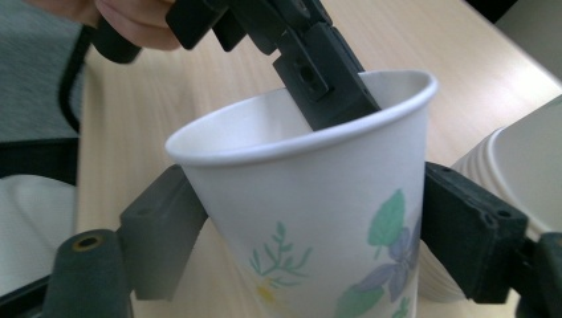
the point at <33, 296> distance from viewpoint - 2 in
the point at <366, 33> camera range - 15 in
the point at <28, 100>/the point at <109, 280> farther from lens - The point at <28, 100>
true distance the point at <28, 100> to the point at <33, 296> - 51 in
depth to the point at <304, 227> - 2 in
